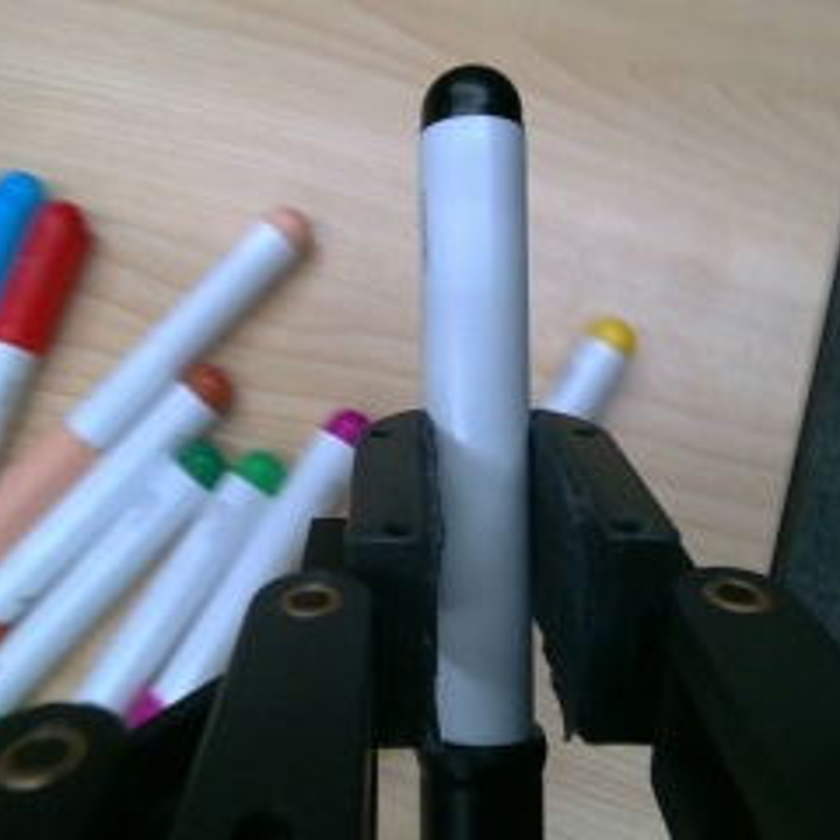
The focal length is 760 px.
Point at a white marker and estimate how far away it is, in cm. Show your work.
Location: (183, 586)
Edges: (159, 567), (204, 599)
Size in pixels = sqrt((204 - 159)**2 + (599 - 567)**2) = 55 px
True size ~ 1.5 cm
Depth = focal length * true size / size in pixels = 760 * 1.5 / 55 = 20.7 cm
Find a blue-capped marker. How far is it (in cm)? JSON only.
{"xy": [19, 194], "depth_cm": 22.8}
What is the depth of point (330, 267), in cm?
23.1
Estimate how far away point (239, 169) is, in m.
0.241
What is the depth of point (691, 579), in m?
0.072
